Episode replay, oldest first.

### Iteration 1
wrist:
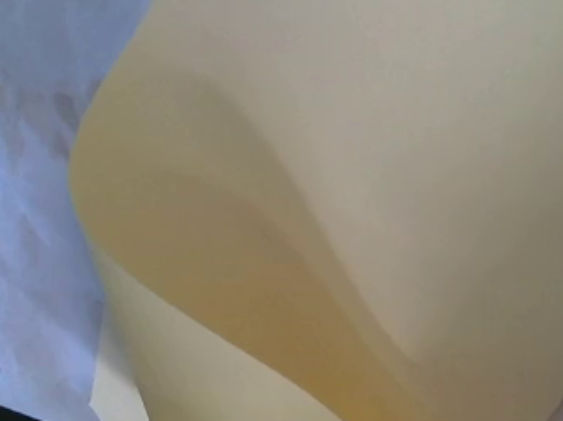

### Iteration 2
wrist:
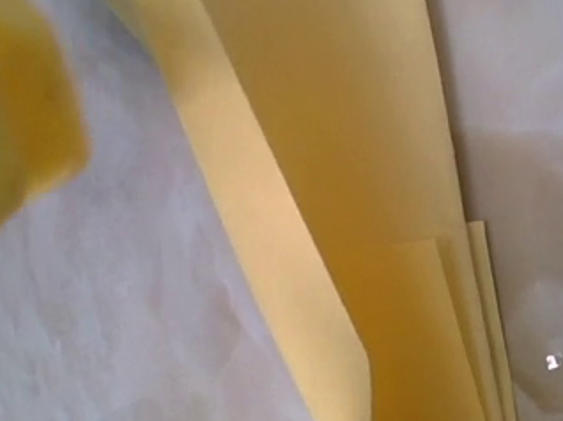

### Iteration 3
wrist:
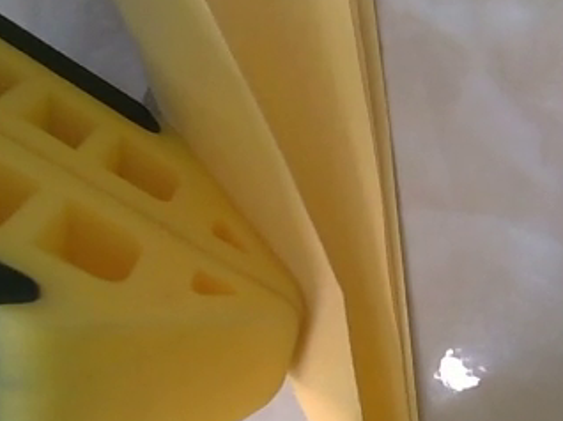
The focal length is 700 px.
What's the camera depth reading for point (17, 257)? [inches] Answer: roughly 2.6 inches
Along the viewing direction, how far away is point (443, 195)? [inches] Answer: roughly 3.3 inches
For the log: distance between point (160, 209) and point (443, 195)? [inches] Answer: roughly 1.4 inches
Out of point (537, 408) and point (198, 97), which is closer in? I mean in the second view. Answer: point (537, 408)
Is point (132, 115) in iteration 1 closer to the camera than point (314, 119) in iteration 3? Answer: no
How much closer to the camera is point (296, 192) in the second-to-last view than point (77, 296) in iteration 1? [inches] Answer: 3.3 inches
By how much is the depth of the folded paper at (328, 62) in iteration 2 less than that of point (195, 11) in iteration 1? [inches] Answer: 1.1 inches
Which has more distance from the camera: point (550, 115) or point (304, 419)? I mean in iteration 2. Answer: point (304, 419)
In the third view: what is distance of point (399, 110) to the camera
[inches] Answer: roughly 3.5 inches
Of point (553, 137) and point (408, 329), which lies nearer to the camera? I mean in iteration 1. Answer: point (553, 137)
